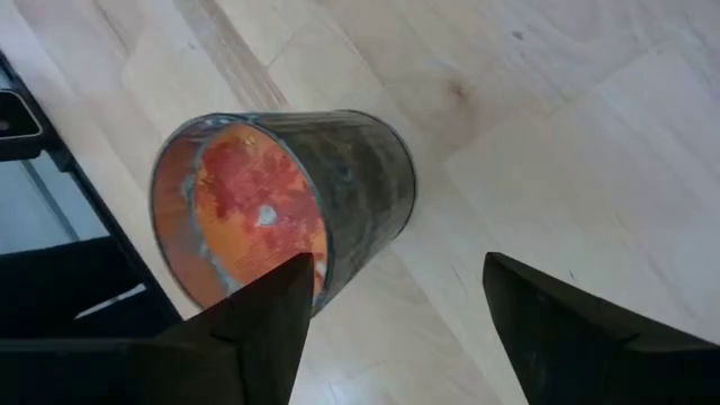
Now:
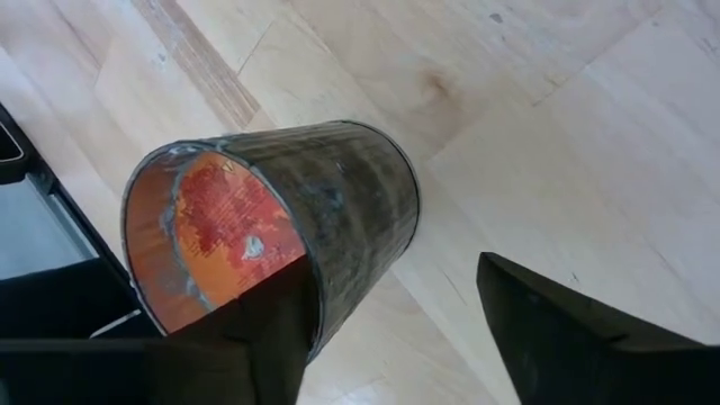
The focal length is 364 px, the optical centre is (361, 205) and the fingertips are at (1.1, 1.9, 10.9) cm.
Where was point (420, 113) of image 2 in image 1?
[439, 116]
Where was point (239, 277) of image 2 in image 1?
[250, 242]
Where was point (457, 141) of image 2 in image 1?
[473, 144]
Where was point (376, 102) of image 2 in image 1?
[399, 104]
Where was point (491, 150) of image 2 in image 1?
[503, 154]
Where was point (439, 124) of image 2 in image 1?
[457, 127]
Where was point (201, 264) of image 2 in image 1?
[216, 230]
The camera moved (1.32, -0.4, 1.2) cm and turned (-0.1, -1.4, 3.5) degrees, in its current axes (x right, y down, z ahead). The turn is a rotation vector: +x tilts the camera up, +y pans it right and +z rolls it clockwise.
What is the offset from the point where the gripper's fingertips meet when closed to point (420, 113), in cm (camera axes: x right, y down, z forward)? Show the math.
Same point in image 1: (439, 116)
Lens distortion: small
Without the rotation = (439, 116) rotated by (0.1, 1.4, -3.5) degrees = (443, 110)
Parallax in x = 443 - 420 = 23 px
Pixels from centre = 443 - 361 = 82 px
Depth = (focal length * move right - pixels from centre * move ahead) / parallax = (364 * 1.32 - 82 * 1.2) / 23 = (480.48 - 98.4) / 23 = 382.08 / 23 = 16.6 cm
Right of the camera = (x - centre x) * depth / focal length = (420 - 361) * 16.6 / 364 = 2.7 cm
Down from the camera = (y - centre y) * depth / focal length = (113 - 205) * 16.6 / 364 = -4.2 cm
From the fingertips = (right, down, depth) - fingertips = (2.7, -4.2, 16.6) - (1.1, 1.9, 10.9) = (1.6, -6.1, 5.7) cm
Is that point where the fingertips would close? no
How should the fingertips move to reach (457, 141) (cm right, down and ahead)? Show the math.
Same point in image 1: (473, 144)
Lens distortion: small
Without the rotation = (473, 144) rotated by (0.1, 1.4, -3.5) degrees = (479, 136)
Parallax in x = 479 - 457 = 22 px
Pixels from centre = 479 - 361 = 118 px
Depth = (focal length * move right - pixels from centre * move ahead) / parallax = (364 * 1.32 - 118 * 1.2) / 22 = (480.48 - 141.6) / 22 = 338.88 / 22 = 15.4 cm
Right of the camera = (x - centre x) * depth / focal length = (457 - 361) * 15.4 / 364 = 4.1 cm
Down from the camera = (y - centre y) * depth / focal length = (141 - 205) * 15.4 / 364 = -2.7 cm
From the fingertips = (right, down, depth) - fingertips = (4.1, -2.7, 15.4) - (1.1, 1.9, 10.9) = (3.0, -4.6, 4.5) cm
Is that point where the fingertips would close? no
